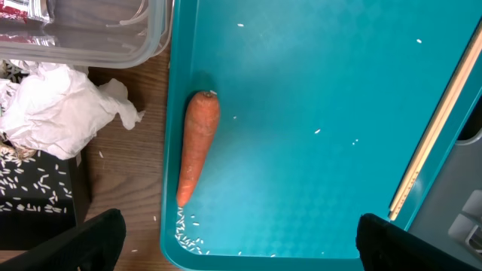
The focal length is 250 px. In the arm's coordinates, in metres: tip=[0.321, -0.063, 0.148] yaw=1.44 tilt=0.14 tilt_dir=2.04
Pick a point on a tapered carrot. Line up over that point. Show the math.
Tapered carrot: at (203, 113)
Spot straight below the gripper: (222, 112)
Offset right in the image ≈ -0.016 m
Offset up in the image ≈ 0.008 m
Image right, in the arm's axes = (cos(yaw), sin(yaw)) = (cos(1.44), sin(1.44)) = (0.130, 0.991)
Image up, in the arm's axes = (-sin(yaw), cos(yaw)) = (-0.991, 0.130)
Move = offset right × image right + offset up × image up = -0.016 × (0.130, 0.991) + 0.008 × (-0.991, 0.130) = (-0.010, -0.015) m
Target = tip + move = (0.321, -0.063) + (-0.010, -0.015) = (0.311, -0.078) m
Distance to move = √((-0.010)² + (-0.015)²) = 0.018 m
Lined up before the move (within 0.02 m)? 0.018 < 0.02, so yes
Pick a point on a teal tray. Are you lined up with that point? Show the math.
Teal tray: at (327, 71)
Spot straight below the gripper: (222, 112)
Offset right in the image ≈ 0.100 m
Offset up in the image ≈ 0.039 m
Image right, in the arm's axes = (cos(yaw), sin(yaw)) = (cos(1.44), sin(1.44)) = (0.130, 0.991)
Image up, in the arm's axes = (-sin(yaw), cos(yaw)) = (-0.991, 0.130)
Move = offset right × image right + offset up × image up = 0.100 × (0.130, 0.991) + 0.039 × (-0.991, 0.130) = (-0.026, 0.104) m
Target = tip + move = (0.321, -0.063) + (-0.026, 0.104) = (0.295, 0.041) m
Distance to move = √((-0.026)² + 0.104²) = 0.107 m
Lined up (within 0.02 m)? 0.107 ≥ 0.02, so no
